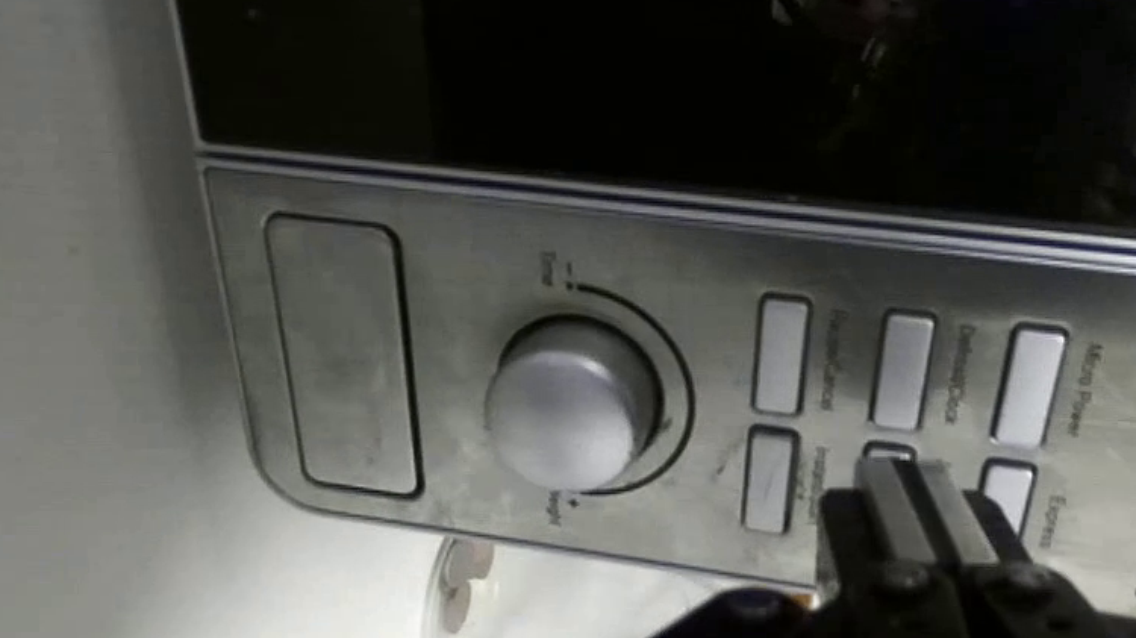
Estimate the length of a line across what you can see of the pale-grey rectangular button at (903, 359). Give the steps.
True size ≈ 2.2 cm
Edge pixels: (894, 430), (910, 313)
Size in the image = √((910 - 894)² + (430 - 313)²) = 118 px
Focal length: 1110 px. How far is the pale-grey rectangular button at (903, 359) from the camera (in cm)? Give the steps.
Distance = focal length · true size / size in the image = 1110 · 2.2 / 118 = 20.7 cm
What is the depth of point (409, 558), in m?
0.38
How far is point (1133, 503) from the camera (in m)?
0.20
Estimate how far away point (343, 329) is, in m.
0.23
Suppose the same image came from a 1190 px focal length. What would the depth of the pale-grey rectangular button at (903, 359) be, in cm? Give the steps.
Distance = focal length · true size / size in the image = 1190 · 2.2 / 118 = 22.2 cm
